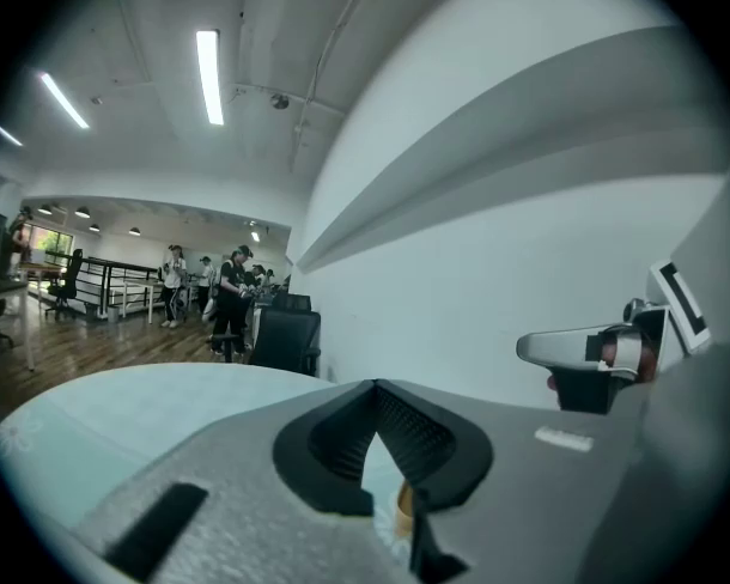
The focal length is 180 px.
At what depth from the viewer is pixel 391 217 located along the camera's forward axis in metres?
0.74

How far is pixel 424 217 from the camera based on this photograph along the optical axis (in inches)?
22.25

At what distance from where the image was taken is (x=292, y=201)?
109.79 inches

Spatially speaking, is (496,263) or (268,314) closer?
(496,263)

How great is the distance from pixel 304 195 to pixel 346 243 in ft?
7.73

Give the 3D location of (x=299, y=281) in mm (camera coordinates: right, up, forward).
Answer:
(-1007, 159, 2700)

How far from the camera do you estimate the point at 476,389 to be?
0.33 meters

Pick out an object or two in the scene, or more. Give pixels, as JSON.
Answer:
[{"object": "yellow container", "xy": [403, 502]}]

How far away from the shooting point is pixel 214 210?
7.430ft

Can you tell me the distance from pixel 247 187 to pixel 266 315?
2.49m

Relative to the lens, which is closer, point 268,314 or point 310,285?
point 268,314

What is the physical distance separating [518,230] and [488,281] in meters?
0.13

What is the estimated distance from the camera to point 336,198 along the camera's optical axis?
97.8 centimetres

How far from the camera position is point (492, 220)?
0.35 m

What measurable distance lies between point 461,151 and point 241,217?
10.579ft

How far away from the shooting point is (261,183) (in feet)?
8.40

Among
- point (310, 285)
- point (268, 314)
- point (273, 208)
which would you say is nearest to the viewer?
point (268, 314)

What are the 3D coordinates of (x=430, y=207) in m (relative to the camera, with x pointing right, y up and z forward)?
(0.213, 0.278, 0.543)
